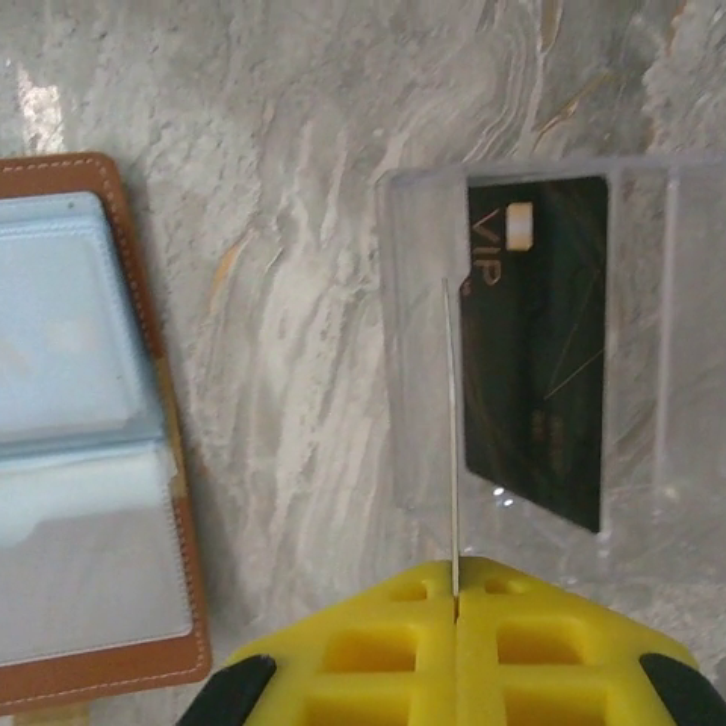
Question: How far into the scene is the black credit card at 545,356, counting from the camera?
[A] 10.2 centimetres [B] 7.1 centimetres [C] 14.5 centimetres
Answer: C

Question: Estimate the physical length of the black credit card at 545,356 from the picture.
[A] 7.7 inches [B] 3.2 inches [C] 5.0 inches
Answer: B

